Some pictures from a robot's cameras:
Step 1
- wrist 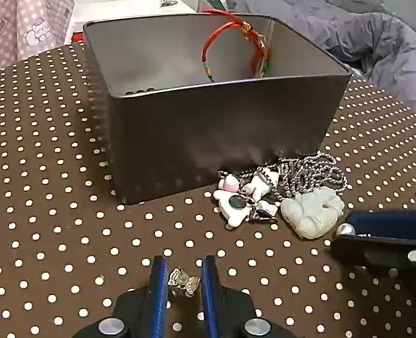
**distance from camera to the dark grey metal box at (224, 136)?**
6.4 inches

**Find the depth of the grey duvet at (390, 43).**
35.3 inches

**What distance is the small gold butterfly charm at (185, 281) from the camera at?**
5.3 inches

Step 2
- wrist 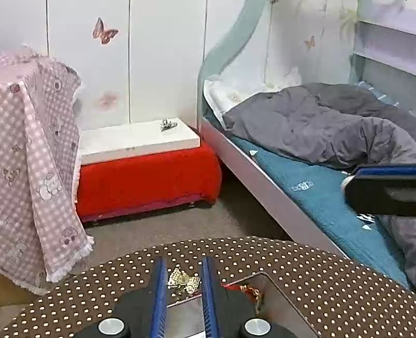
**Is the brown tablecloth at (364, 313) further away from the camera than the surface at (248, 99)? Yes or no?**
no

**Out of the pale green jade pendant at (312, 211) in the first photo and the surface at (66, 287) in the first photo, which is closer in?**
the surface at (66, 287) in the first photo

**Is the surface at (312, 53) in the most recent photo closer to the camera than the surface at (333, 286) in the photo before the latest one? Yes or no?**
no

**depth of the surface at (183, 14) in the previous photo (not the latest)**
7.9 inches

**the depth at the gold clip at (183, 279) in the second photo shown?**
13.9 inches

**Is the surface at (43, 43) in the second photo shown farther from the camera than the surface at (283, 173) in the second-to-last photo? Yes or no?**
yes

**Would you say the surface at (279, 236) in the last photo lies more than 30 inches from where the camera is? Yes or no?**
yes

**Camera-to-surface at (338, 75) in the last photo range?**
79.2 inches

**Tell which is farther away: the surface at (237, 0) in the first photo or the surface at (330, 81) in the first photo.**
the surface at (237, 0) in the first photo

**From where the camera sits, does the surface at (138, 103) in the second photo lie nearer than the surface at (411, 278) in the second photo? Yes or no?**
no

